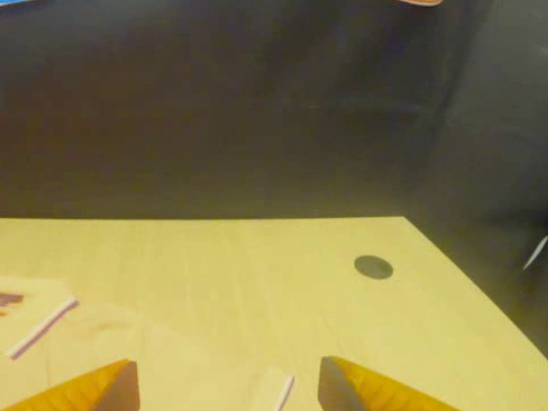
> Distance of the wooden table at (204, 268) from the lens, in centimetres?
42.7 cm
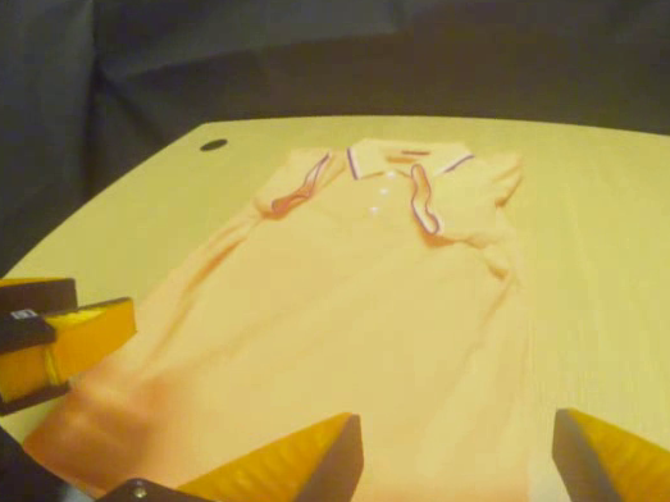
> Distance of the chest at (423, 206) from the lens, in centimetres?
42.0 cm
